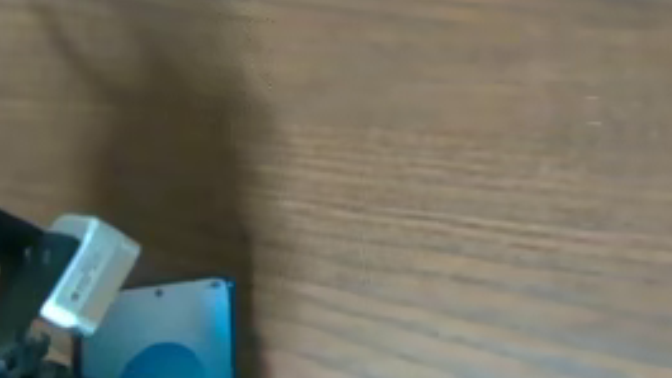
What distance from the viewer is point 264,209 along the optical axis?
441 millimetres

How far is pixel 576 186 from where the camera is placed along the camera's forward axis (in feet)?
1.26

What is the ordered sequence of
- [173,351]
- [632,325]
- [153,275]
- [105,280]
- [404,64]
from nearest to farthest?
[105,280] < [632,325] < [173,351] < [404,64] < [153,275]

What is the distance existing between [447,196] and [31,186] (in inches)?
9.57

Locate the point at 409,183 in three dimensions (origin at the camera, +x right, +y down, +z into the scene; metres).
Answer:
(0.038, -0.003, 0.415)

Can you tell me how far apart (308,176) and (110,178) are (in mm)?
118

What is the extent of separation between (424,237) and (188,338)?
11.9cm

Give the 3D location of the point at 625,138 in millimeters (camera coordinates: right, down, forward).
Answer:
(138, -24, 380)

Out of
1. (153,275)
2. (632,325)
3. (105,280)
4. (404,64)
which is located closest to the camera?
(105,280)

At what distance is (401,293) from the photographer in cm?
40.9

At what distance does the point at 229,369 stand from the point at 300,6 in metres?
0.19

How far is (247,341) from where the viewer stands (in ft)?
1.43

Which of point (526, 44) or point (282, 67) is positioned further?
point (282, 67)

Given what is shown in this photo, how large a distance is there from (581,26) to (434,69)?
3.05 inches

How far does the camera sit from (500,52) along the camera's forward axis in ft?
1.33

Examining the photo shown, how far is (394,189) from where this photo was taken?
418mm

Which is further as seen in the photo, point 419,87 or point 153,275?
point 153,275

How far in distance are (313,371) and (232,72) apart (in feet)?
0.54

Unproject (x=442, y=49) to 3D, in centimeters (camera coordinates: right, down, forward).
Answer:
(5.6, -7.2, 41.8)

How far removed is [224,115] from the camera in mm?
457

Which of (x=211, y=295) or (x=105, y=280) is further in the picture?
(x=211, y=295)

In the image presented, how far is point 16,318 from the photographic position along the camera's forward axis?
331 millimetres

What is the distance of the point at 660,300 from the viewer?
1.202 ft
